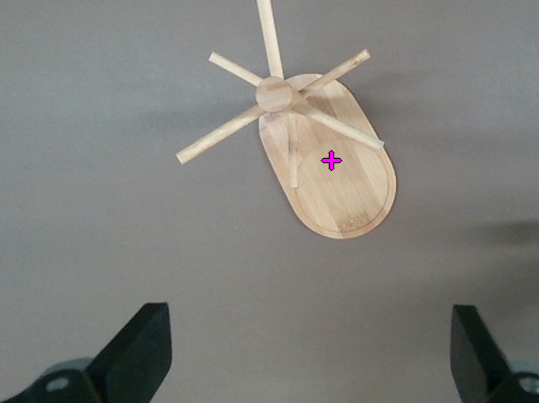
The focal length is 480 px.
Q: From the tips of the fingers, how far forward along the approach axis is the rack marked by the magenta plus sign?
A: 44.9 centimeters
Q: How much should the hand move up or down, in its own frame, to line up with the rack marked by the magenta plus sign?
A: 1.2 centimeters up
